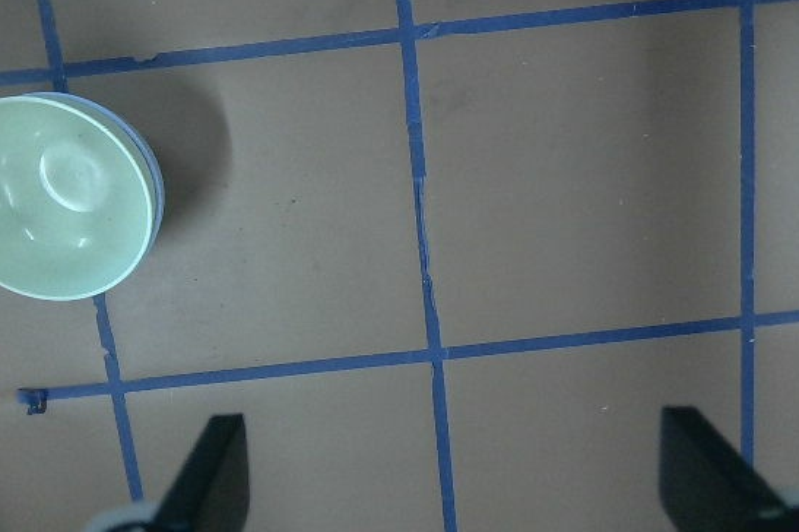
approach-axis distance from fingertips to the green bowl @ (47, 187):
314 millimetres
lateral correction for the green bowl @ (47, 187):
left
